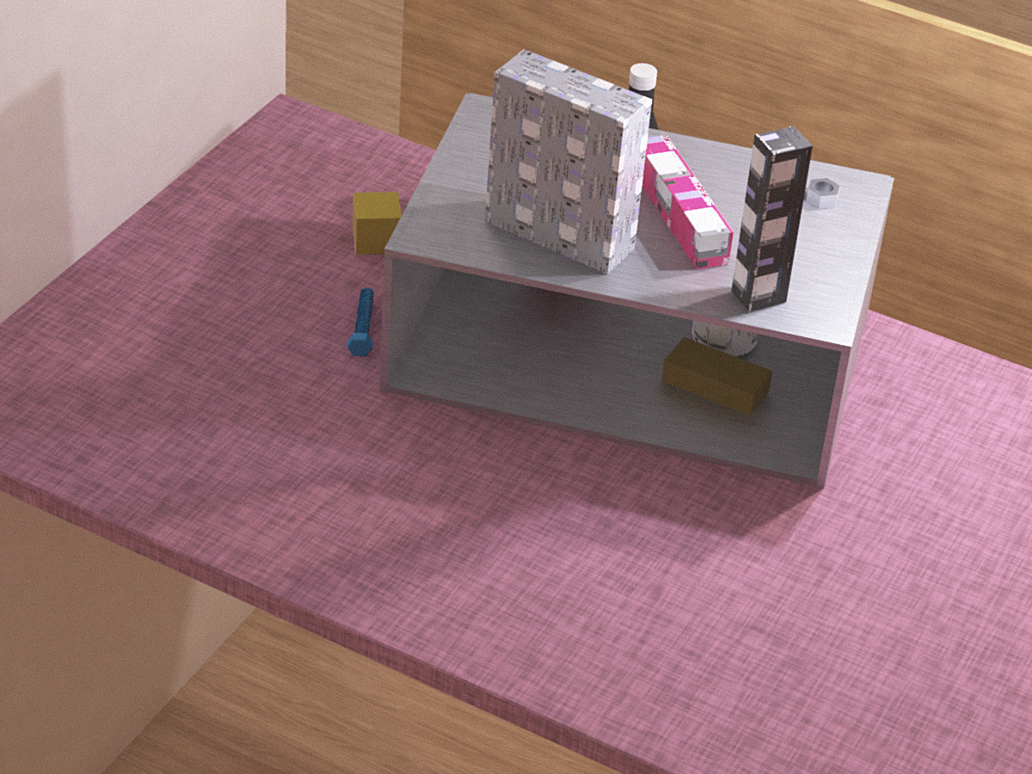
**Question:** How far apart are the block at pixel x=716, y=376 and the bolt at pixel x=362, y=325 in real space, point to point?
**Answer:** 0.40m

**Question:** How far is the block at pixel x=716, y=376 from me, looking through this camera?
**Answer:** 2.65m

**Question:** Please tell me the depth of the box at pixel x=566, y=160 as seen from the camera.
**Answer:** 2.47m

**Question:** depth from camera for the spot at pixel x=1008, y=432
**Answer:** 2.67m

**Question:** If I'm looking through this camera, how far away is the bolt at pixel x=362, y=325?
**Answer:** 2.71m

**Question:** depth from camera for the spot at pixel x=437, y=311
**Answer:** 2.75m

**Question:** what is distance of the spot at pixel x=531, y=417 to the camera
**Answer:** 2.62m

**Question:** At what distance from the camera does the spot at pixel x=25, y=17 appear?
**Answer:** 2.53m

